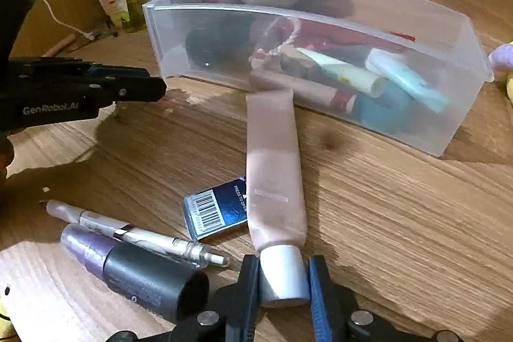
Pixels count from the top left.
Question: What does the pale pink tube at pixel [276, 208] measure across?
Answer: 2.8 cm

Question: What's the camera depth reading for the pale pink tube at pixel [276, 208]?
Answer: 13.1 cm

